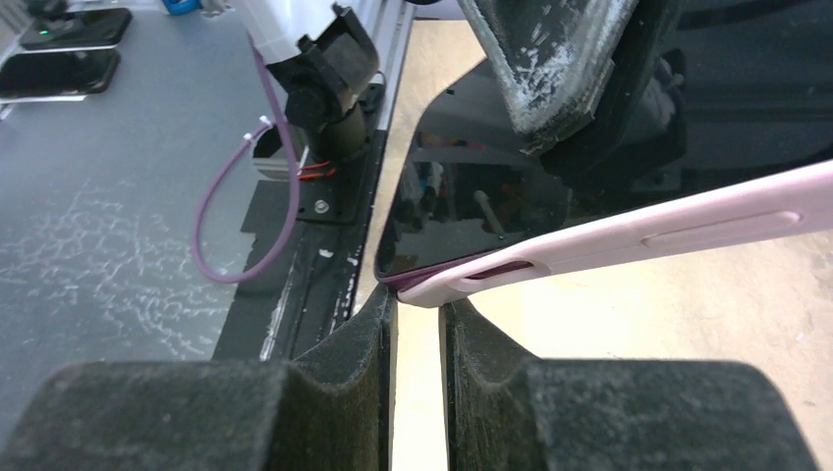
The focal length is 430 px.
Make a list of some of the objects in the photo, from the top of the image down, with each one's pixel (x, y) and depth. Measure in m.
1. black smartphone: [101, 27], 0.615 m
2. black smartphone: [69, 73], 0.570 m

